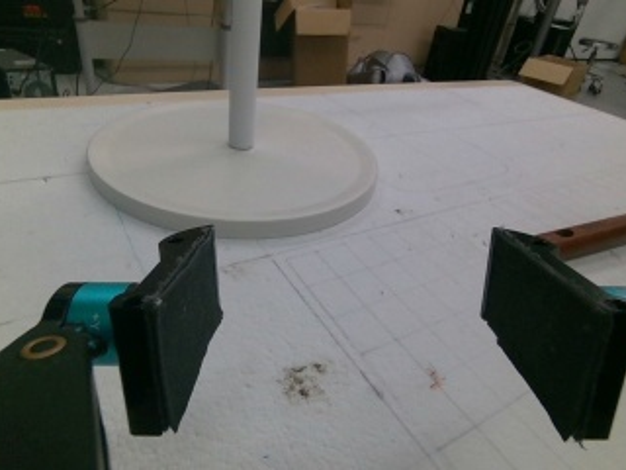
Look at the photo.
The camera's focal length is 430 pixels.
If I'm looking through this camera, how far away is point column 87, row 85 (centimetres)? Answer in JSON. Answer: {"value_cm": 180.7}
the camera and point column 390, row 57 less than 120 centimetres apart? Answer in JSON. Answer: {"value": false}
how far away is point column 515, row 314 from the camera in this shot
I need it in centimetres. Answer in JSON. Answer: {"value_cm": 9.3}
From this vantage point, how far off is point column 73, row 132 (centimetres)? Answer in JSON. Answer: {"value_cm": 33.3}
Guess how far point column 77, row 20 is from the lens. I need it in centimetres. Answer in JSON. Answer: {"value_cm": 163.7}
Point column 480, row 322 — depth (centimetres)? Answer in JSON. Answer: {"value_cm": 21.4}
